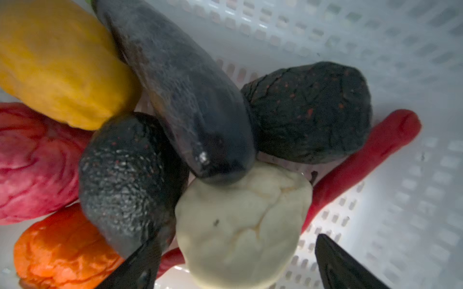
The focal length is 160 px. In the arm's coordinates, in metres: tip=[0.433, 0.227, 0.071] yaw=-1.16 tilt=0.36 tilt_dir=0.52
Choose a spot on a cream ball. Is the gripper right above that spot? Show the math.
Cream ball: at (240, 225)
Spot straight below the gripper: (233, 244)
Offset right in the image ≈ 0.004 m
Offset up in the image ≈ 0.020 m
Image right, in the arm's axes = (cos(yaw), sin(yaw)) = (cos(-1.16), sin(-1.16)) = (0.399, -0.917)
Image up, in the arm's axes = (-sin(yaw), cos(yaw)) = (0.917, 0.399)
Move = offset right × image right + offset up × image up = 0.004 × (0.399, -0.917) + 0.020 × (0.917, 0.399) = (0.020, 0.004) m
Goal = tip + move = (0.433, 0.227) + (0.020, 0.004) = (0.453, 0.231) m
Distance to move = √(0.020² + 0.004²) = 0.02040 m
Lined up (within 0.02 m)? 0.02040 ≥ 0.02, so no
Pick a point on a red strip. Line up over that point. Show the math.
Red strip: at (363, 160)
Spot straight below the gripper: (233, 244)
Offset right in the image ≈ 0.095 m
Offset up in the image ≈ 0.040 m
Image right, in the arm's axes = (cos(yaw), sin(yaw)) = (cos(-1.16), sin(-1.16)) = (0.399, -0.917)
Image up, in the arm's axes = (-sin(yaw), cos(yaw)) = (0.917, 0.399)
Move = offset right × image right + offset up × image up = 0.095 × (0.399, -0.917) + 0.040 × (0.917, 0.399) = (0.075, -0.071) m
Goal = tip + move = (0.433, 0.227) + (0.075, -0.071) = (0.508, 0.156) m
Distance to move = √(0.075² + (-0.071)²) = 0.103 m
Lined up before moving (within 0.02 m)? 0.103 ≥ 0.02, so no
